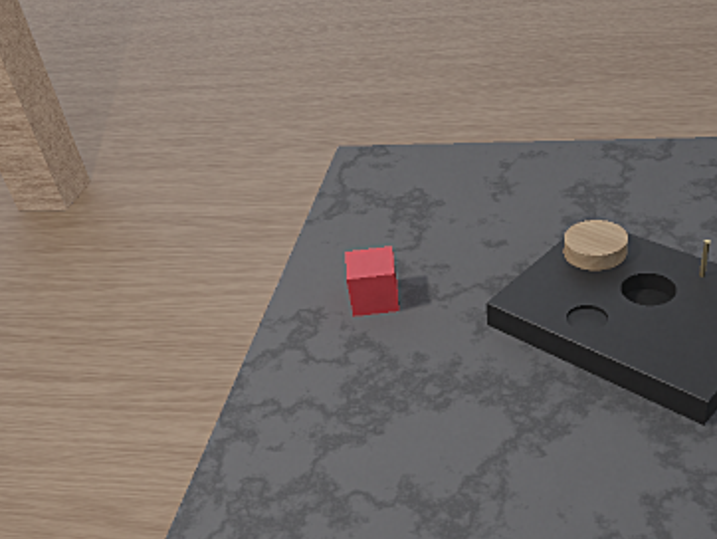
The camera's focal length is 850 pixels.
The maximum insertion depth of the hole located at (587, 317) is 0.004 meters.
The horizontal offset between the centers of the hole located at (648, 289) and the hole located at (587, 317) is 0.057 meters.
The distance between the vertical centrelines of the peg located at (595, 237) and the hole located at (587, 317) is 0.083 meters.
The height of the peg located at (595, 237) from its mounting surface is 0.014 meters.
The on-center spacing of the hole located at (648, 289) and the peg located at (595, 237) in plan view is 0.061 meters.
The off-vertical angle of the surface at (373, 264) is 90 deg.
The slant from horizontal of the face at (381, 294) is 90 deg.
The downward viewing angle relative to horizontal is 35 deg.
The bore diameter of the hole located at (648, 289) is 0.040 meters.
